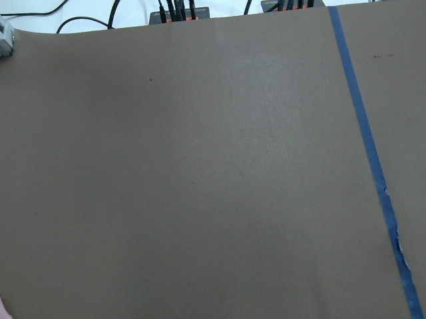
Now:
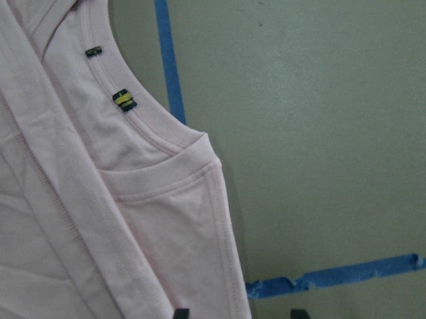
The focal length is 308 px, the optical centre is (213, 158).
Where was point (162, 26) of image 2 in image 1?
out of view
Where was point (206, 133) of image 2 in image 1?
out of view
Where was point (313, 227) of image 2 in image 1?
out of view
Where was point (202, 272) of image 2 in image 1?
out of view
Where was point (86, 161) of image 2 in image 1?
out of view
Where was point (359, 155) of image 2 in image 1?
out of view
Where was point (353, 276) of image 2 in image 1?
out of view
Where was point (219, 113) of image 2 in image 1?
out of view
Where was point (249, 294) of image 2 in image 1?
out of view
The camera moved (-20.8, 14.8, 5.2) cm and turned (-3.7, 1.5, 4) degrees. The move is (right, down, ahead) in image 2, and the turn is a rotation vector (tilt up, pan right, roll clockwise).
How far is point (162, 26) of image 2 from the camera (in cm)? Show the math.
Same point in image 1: out of view, so can't triangulate
Estimated depth ≈ 24.1 cm
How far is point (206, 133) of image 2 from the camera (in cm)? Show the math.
Same point in image 1: out of view, so can't triangulate
Estimated depth ≈ 21.2 cm
